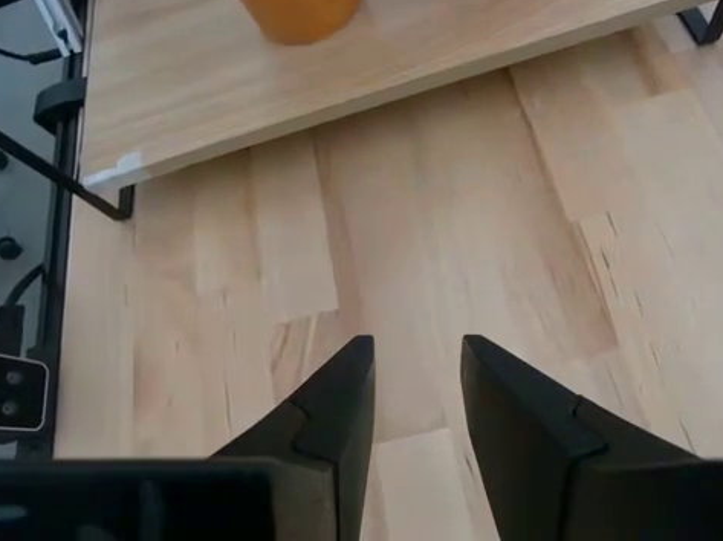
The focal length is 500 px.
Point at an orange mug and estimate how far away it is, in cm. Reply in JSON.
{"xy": [298, 16], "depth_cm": 29.2}
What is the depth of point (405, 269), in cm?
29.0
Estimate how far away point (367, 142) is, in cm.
33.0
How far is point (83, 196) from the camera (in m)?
0.319
